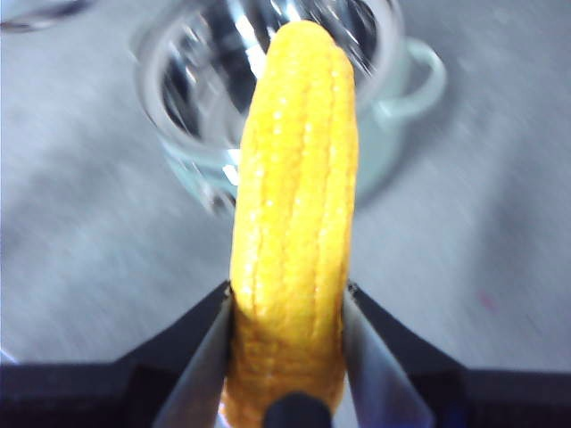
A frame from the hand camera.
Which sits further from the lens, the blurred open pot at x=216, y=98 or the corn at x=294, y=223? -> The blurred open pot
distance from camera to the spot at pixel x=328, y=28? I need it in meters. -> 0.404m
Give the 3D distance separating the spot at pixel x=328, y=28 and the corn at x=294, y=223. I need it in meters. -> 0.350m
Report the depth value at the spot at pixel x=526, y=210. I need it in meters. -> 0.375m
Say which is nearer to the lens: the spot at pixel x=548, y=276 or the spot at pixel x=309, y=193. -> The spot at pixel x=309, y=193
How far does the spot at pixel x=269, y=131 lie from the point of view of this shot? I need it in meters. -> 0.115m
The spot at pixel x=269, y=234 or the spot at pixel x=12, y=399, farther from camera? -> The spot at pixel x=269, y=234
How far is it from the blurred open pot at x=216, y=98 over to the spot at pixel x=548, y=276? I need it in meters. -> 0.365m
